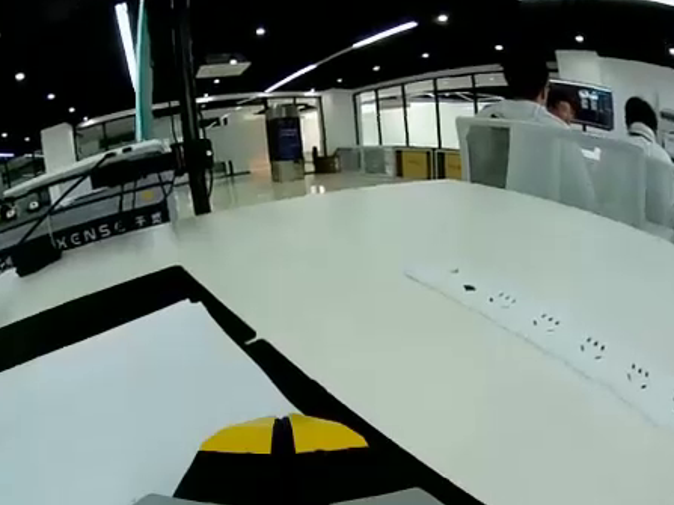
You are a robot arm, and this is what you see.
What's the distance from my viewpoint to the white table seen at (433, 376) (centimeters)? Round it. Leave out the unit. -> 15
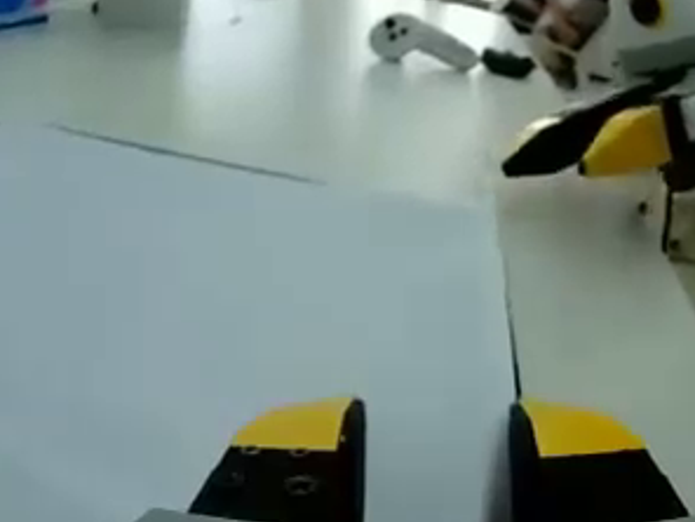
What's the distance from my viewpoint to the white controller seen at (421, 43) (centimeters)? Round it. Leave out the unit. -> 53
